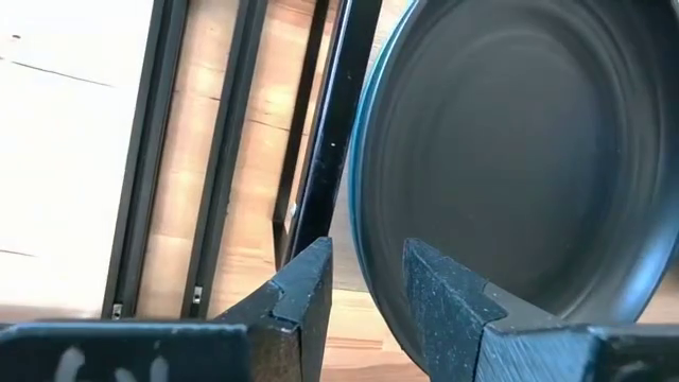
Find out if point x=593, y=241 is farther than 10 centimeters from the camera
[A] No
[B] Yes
B
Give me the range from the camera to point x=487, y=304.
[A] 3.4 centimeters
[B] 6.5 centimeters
B
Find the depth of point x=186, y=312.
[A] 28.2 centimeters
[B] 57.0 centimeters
A
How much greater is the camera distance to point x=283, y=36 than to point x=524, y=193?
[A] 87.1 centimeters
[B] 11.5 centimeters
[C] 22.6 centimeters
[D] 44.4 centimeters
B
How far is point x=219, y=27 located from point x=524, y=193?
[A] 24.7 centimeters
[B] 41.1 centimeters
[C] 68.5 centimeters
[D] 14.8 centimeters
A
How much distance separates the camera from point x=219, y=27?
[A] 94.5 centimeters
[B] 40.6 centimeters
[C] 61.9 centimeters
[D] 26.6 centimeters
D
